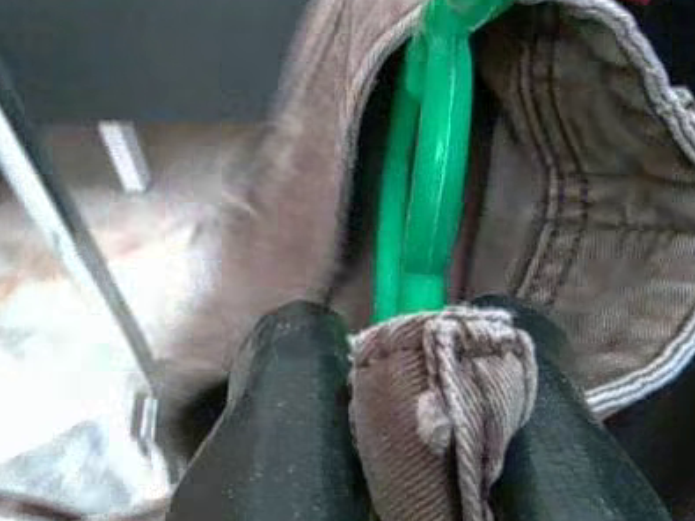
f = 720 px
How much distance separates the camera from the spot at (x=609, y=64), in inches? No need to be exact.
~4 inches
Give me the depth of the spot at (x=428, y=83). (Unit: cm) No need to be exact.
~9 centimeters
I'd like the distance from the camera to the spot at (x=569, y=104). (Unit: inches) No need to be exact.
~4 inches
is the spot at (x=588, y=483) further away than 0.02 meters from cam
Yes
